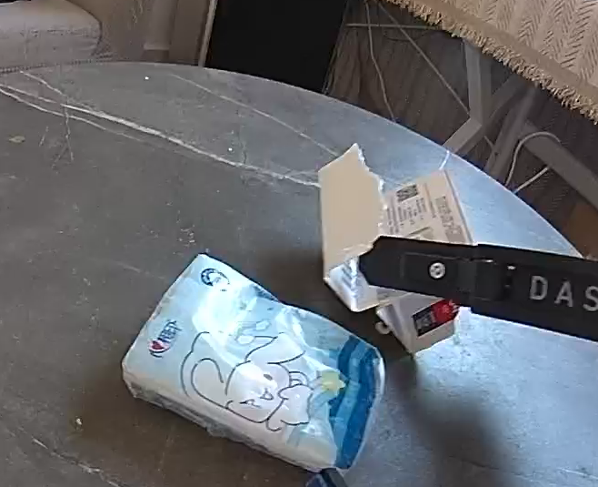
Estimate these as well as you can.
Tell me the distance between the tissue pack at (254, 376) and the spot at (167, 162).
[A] 13.6 inches
[B] 6.3 inches
Answer:
[B]
Do you think the spot at (227, 429) or the spot at (88, 205) is closer to the camera?
[A] the spot at (88, 205)
[B] the spot at (227, 429)
Answer:
[B]
What's the z-distance of the tissue pack at (254, 376) from the camera?
[A] 6.1 inches
[B] 1.4 inches
[C] 2.9 inches
[D] 13.0 inches
Answer:
[A]
is the spot at (11, 147) closer than 20 inches to the camera
[A] No
[B] Yes
Answer:
[B]
